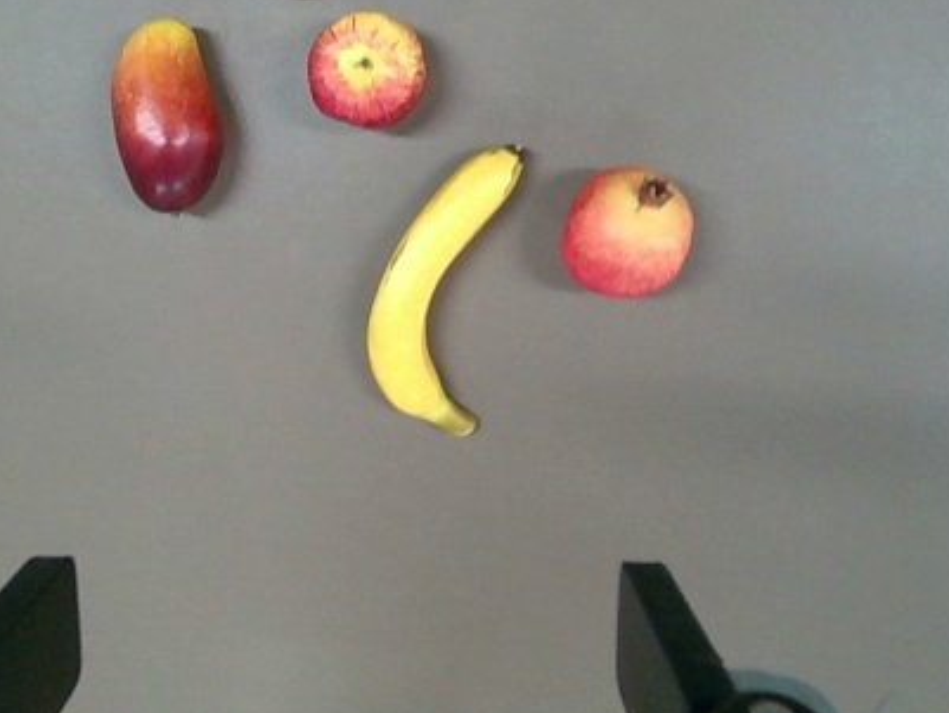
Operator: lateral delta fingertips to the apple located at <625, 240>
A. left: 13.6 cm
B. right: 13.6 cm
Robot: B
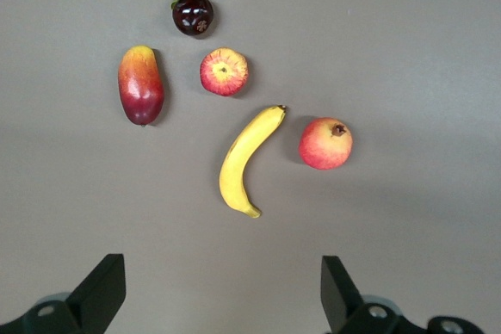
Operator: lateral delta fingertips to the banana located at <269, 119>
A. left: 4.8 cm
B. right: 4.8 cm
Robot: B
